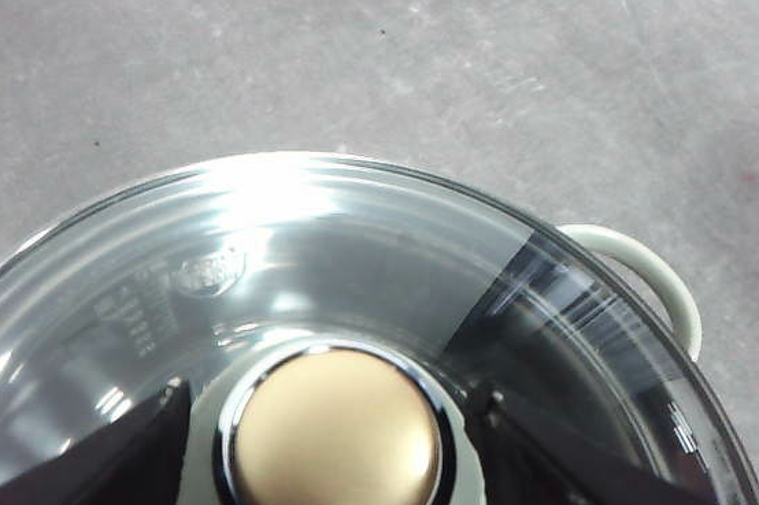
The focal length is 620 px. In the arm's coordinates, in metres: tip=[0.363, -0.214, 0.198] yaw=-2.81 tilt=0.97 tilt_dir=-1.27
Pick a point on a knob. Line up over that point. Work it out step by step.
Knob: at (334, 455)
Where the gripper would land: (330, 399)
Gap right in the picture ≈ 0.000 m
Gap up in the picture ≈ -0.016 m
Picture right, in the arm's axes = (cos(yaw), sin(yaw)) = (cos(-2.81), sin(-2.81)) = (-0.946, -0.326)
Picture up, in the arm's axes = (-sin(yaw), cos(yaw)) = (0.326, -0.946)
Move = gap right × picture right + gap up × picture up = 0.000 × (-0.946, -0.326) + (-0.016) × (0.326, -0.946) = (-0.005, 0.015) m
Goal = tip + move = (0.363, -0.214) + (-0.005, 0.015) = (0.358, -0.199) m
Length of the move = √((-0.005)² + 0.015²) = 0.016 m
Already lined up (within 0.02 m)? 0.016 < 0.02, so yes
